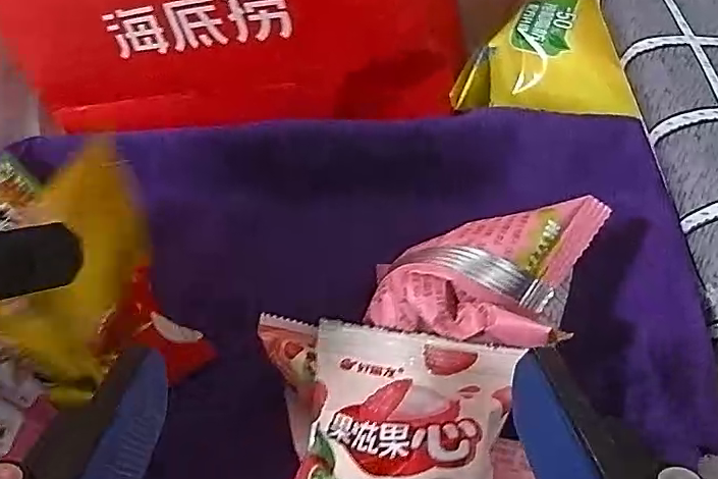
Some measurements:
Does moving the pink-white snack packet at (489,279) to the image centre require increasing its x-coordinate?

No

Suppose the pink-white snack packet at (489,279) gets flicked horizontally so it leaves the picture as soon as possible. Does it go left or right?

Right

